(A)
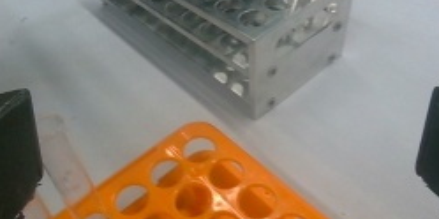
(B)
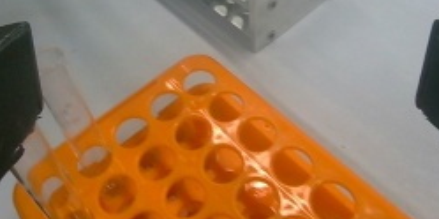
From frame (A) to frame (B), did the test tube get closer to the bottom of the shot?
No
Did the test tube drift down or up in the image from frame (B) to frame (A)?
Down
